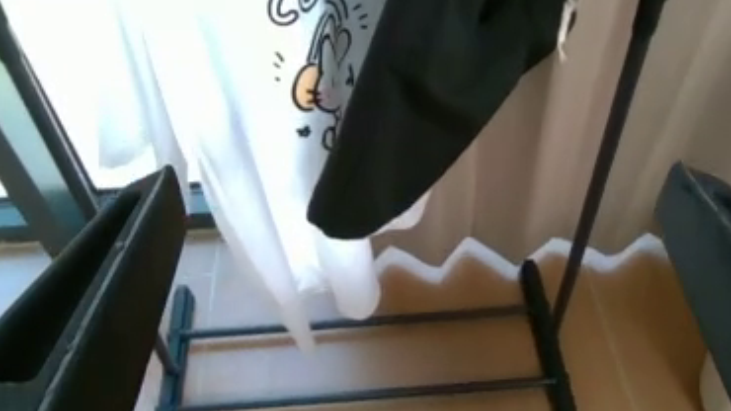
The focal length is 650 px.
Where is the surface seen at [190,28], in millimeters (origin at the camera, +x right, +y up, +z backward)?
(-151, 152, -559)

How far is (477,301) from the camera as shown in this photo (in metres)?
1.47

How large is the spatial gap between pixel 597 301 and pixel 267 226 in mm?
972

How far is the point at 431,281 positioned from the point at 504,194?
0.29 metres

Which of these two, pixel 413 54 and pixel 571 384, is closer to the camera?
pixel 413 54

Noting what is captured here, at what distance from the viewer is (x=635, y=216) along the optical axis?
1.42 meters

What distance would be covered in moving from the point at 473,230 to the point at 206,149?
959 millimetres

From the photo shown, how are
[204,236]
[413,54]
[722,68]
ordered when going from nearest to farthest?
[413,54], [722,68], [204,236]

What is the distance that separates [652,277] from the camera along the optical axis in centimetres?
149.9

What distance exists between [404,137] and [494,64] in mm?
126

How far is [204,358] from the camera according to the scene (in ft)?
4.55

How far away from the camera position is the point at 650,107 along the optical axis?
1172mm

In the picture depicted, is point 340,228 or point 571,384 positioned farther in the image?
point 571,384

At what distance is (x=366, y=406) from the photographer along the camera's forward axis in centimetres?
131.4

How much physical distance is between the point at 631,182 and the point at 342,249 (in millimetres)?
716

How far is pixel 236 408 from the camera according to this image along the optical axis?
1299mm

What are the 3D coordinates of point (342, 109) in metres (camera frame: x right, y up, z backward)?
(-0.026, 0.111, -0.747)

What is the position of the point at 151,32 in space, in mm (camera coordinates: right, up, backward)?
(-174, 141, -528)

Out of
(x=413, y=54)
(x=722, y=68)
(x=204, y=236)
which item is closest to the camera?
(x=413, y=54)

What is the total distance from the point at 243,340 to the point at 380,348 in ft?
0.98

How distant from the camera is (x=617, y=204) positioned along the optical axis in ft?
4.53

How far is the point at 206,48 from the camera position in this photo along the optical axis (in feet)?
1.92

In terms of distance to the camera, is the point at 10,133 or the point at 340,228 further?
the point at 10,133
